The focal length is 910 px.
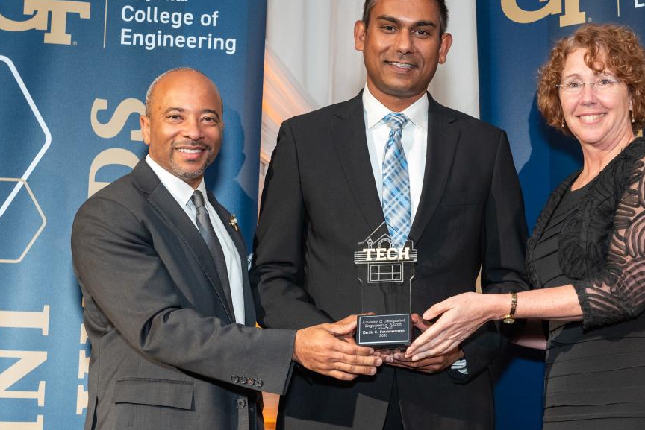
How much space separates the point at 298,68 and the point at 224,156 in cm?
115

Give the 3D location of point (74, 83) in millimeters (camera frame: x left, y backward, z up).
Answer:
(1086, -4026, 576)

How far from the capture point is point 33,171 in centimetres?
397

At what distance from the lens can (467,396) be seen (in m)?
2.75

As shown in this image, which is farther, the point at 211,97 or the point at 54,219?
the point at 54,219

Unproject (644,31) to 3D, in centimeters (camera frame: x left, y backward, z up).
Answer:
(-133, -367, 76)

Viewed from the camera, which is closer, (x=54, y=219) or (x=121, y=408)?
(x=121, y=408)

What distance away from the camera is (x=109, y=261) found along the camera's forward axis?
265 cm

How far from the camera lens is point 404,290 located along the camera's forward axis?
2.59m

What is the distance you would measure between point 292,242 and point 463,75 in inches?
91.6

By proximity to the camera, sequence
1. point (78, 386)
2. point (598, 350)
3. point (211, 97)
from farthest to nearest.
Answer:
point (78, 386), point (211, 97), point (598, 350)

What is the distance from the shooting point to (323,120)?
9.89 feet

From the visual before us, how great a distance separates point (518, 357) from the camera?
3.85 m

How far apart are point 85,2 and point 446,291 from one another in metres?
2.25

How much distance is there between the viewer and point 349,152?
291 cm

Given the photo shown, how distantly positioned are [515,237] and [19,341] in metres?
2.20

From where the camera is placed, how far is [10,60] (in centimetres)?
399

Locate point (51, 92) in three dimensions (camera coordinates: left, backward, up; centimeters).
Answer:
(118, -401, 54)

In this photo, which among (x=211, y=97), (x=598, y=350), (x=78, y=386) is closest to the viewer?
(x=598, y=350)

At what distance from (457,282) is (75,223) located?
118 centimetres

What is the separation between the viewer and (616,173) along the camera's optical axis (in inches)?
104

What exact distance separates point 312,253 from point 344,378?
477 mm

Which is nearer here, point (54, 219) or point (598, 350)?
point (598, 350)
